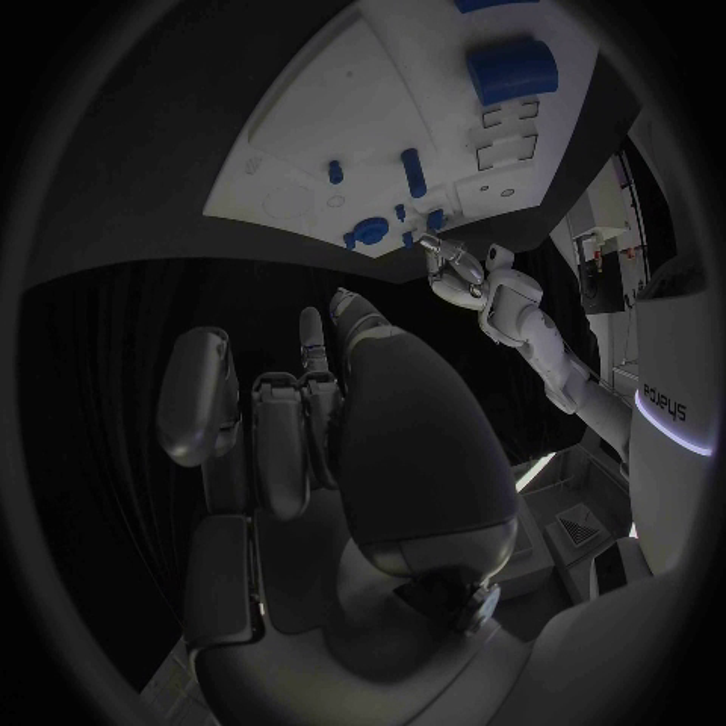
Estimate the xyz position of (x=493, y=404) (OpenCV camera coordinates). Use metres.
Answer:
(0.750, 0.186, 0.965)

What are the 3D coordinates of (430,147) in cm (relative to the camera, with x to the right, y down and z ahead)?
(6.9, -16.4, 14.3)

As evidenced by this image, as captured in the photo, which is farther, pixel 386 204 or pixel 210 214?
pixel 386 204

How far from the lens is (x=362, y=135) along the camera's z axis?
126mm

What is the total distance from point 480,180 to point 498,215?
160 millimetres

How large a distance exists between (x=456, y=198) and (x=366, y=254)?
240 mm

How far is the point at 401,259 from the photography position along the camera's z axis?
546 millimetres

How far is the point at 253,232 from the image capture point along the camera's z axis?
0.822 ft

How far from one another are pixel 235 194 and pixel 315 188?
91mm

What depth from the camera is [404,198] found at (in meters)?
0.25

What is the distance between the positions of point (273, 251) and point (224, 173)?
0.641 ft

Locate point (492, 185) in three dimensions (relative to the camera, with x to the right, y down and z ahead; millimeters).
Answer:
(187, -198, 204)

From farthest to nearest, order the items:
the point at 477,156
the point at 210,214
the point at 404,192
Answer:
1. the point at 404,192
2. the point at 210,214
3. the point at 477,156

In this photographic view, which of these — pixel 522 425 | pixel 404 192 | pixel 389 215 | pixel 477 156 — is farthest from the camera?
pixel 522 425

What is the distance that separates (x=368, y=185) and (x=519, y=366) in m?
1.18

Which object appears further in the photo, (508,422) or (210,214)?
(508,422)

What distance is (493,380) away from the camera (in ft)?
3.15

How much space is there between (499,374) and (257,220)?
1187mm

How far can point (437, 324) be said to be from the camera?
39.44 inches

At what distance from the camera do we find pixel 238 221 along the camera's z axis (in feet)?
0.70

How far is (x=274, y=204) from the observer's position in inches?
8.13

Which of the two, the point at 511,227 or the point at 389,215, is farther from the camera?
the point at 511,227

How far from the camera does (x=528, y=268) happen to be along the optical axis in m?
0.90
